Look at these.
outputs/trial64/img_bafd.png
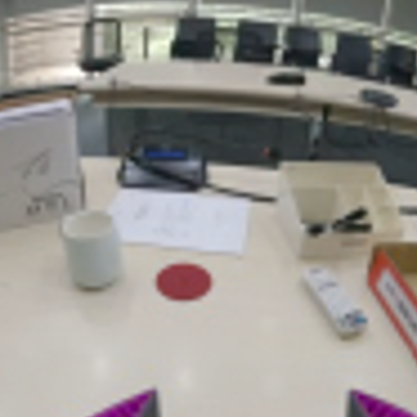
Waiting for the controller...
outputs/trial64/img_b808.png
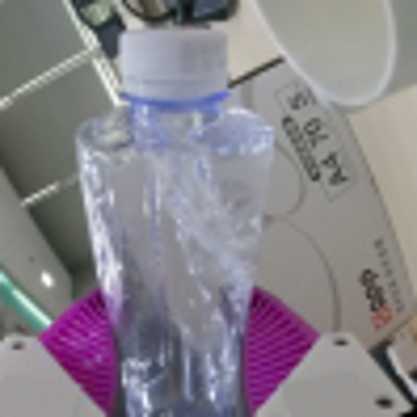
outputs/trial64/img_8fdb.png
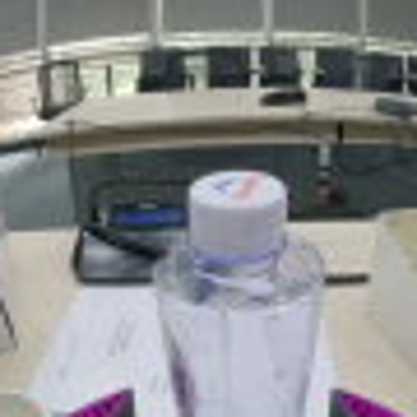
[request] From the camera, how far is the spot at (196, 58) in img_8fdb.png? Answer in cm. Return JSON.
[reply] {"estimate_cm": 461}
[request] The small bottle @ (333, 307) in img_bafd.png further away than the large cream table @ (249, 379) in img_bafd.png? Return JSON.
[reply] {"estimate": true}
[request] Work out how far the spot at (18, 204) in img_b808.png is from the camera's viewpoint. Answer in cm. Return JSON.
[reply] {"estimate_cm": 479}
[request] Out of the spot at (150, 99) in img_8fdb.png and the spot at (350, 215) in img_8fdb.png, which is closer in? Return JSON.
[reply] {"estimate": "spot at (350, 215) in img_8fdb.png"}
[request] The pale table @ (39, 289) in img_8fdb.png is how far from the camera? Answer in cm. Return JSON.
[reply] {"estimate_cm": 50}
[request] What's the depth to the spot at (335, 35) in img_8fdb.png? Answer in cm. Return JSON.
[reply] {"estimate_cm": 500}
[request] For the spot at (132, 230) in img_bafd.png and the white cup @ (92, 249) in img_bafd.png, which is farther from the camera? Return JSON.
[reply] {"estimate": "spot at (132, 230) in img_bafd.png"}
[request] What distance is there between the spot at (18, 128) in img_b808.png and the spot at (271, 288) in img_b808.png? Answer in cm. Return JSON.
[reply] {"estimate_cm": 520}
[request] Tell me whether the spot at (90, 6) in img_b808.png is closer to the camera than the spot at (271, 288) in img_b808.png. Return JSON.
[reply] {"estimate": false}
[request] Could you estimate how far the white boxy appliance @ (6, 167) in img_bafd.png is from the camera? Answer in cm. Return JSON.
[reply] {"estimate_cm": 67}
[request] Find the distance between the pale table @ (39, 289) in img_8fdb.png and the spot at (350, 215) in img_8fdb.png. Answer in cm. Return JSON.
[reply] {"estimate_cm": 160}
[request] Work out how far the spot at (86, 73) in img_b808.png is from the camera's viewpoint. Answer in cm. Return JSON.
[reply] {"estimate_cm": 456}
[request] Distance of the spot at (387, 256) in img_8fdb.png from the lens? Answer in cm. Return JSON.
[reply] {"estimate_cm": 37}
